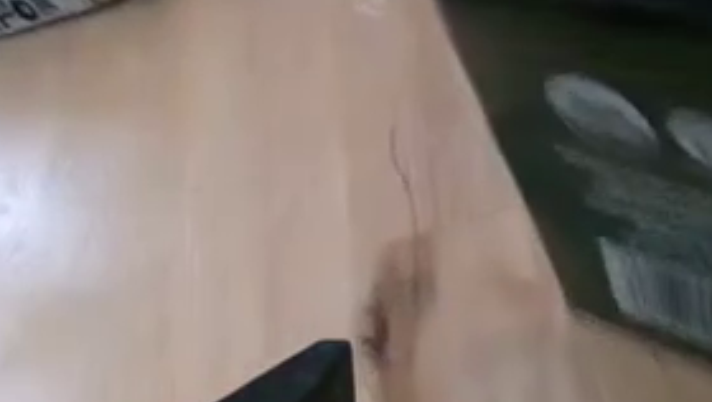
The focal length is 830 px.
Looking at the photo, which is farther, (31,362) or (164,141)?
(164,141)

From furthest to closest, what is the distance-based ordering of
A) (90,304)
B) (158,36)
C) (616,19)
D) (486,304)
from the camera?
(158,36) → (90,304) → (486,304) → (616,19)

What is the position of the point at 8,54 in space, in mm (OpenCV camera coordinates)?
(-108, -46, 285)

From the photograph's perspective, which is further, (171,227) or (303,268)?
(171,227)

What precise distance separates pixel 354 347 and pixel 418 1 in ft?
0.323

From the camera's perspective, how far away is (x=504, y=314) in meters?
0.152

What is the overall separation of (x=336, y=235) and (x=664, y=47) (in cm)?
11.4

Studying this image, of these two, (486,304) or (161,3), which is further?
(161,3)

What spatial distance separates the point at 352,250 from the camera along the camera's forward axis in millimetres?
176

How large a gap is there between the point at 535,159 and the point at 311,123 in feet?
0.360

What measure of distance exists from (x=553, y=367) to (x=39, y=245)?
0.139 meters

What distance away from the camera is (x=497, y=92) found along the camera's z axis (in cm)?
9.6

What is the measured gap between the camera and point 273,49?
230 millimetres

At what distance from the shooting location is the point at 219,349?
175mm

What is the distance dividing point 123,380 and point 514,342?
0.280ft

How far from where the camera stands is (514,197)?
16.7 cm

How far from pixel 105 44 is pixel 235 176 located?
3.37 inches

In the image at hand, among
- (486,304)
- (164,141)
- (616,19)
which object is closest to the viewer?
(616,19)

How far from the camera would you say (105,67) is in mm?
258

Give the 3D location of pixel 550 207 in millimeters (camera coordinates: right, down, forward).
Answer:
(26, 1, 110)

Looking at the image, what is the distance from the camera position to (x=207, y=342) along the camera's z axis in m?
0.178

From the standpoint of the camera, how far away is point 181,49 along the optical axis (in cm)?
24.7

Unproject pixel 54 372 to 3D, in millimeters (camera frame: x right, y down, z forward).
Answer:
(-65, 38, 191)
